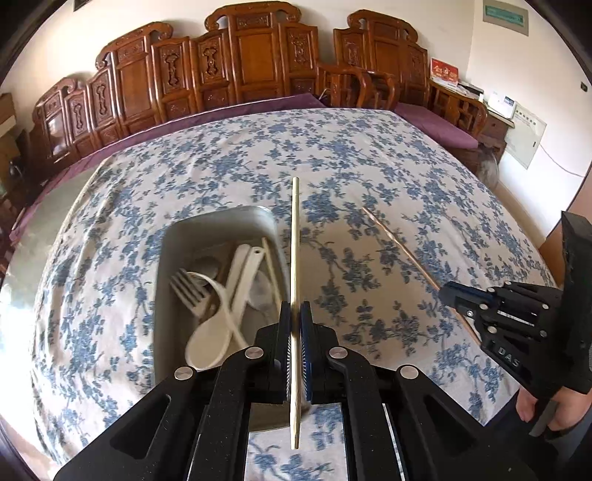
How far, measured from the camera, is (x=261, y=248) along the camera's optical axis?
0.858ft

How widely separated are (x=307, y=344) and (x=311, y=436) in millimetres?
139

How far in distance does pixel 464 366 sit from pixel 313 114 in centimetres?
67.0

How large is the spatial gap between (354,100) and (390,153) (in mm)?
541

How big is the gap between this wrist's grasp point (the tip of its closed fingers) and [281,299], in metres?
0.100

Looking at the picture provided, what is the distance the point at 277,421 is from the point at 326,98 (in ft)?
4.095

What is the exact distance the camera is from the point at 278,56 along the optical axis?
0.895m

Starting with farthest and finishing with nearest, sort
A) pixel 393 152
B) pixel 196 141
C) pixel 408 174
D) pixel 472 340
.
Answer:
1. pixel 196 141
2. pixel 393 152
3. pixel 408 174
4. pixel 472 340

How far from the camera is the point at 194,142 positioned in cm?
47.6

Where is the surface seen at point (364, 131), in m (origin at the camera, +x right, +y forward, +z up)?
(0.175, 0.502, 0.307)

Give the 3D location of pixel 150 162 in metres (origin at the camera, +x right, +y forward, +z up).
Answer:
(-0.348, 0.432, 0.213)

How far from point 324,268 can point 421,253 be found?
134 millimetres

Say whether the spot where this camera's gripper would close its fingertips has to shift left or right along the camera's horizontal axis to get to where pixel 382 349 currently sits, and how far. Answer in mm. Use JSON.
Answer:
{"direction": "right", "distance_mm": 85}

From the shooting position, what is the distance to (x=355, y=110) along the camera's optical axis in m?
0.612

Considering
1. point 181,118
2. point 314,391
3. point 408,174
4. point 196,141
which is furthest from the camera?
point 181,118

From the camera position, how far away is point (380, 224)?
298mm

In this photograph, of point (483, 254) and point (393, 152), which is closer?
point (483, 254)

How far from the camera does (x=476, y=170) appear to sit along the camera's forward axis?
97.6 cm

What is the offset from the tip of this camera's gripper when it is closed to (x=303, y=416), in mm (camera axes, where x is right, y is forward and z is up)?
(7, 30, -108)

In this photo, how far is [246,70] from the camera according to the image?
0.919m

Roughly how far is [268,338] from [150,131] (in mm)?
1301

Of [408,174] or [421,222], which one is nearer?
[421,222]

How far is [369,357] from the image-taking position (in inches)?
7.58

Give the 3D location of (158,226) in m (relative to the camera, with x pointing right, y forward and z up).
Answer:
(-0.209, 0.300, 0.038)

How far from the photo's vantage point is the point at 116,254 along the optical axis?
10.56 inches

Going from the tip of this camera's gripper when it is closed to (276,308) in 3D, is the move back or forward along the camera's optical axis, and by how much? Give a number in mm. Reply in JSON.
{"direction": "forward", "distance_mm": 94}

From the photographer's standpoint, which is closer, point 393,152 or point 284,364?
point 284,364
